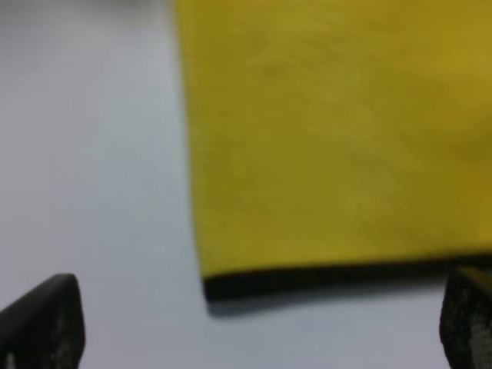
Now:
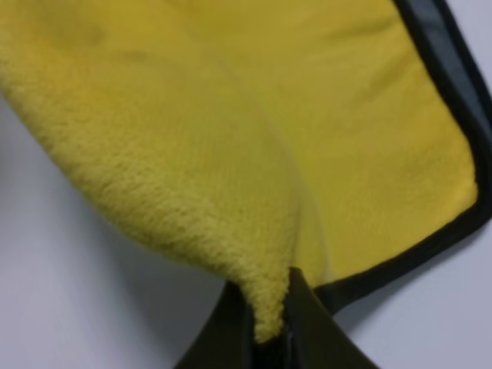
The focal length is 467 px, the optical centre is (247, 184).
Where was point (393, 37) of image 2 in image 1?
out of view
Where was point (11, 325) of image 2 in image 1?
[10, 203]
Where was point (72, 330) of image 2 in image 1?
[72, 224]
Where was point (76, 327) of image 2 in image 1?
[77, 221]
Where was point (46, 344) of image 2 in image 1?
[42, 232]
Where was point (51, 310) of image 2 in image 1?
[55, 198]
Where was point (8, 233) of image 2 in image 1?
[29, 106]
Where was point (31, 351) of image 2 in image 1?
[24, 236]
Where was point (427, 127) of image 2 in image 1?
out of view
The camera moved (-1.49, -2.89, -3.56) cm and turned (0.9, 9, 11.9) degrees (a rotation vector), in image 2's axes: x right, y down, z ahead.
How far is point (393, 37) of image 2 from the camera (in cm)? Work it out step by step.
Same point in image 1: out of view, so can't triangulate
Estimated depth ≈ 25.7 cm
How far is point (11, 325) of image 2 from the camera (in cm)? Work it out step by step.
Same point in image 1: (10, 203)
Lens distortion: small
Corrected for the turn = (10, 203) rotated by (-0.9, -9, -11.9) degrees = (-80, 274)
Parallax in x = -80 - 11 = -91 px
Pixels from centre = -80 - 247 = -327 px
Depth = (focal length × move right - pixels from centre × move ahead) / parallax = (467 × (-1.49) - (-327) × (-3.56)) / (-91) = (-695.83 - 1164.12) / (-91) = -1859.95 / (-91) = 20.4 cm
